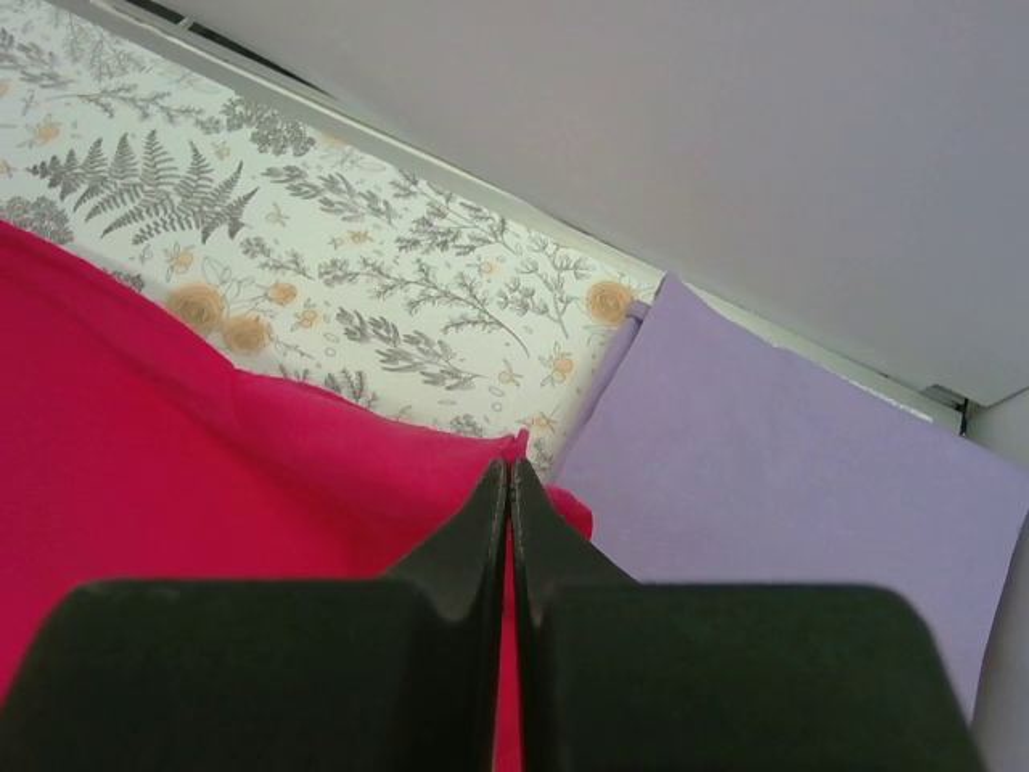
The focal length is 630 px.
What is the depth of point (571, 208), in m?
0.504
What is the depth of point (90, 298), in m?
0.353
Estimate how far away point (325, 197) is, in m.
0.472
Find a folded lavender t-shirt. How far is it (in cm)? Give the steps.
Position in the image: (772, 467)
Edge pixels: (588, 392), (997, 606)
Size in the image = √((997 - 588)² + (606 - 392)²) = 462 px
True size ≈ 26.6 cm
Distance = focal length × true size / size in the image = 630 × 26.6 / 462 = 36.3 cm
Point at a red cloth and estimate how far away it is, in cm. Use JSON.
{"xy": [193, 418], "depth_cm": 34.4}
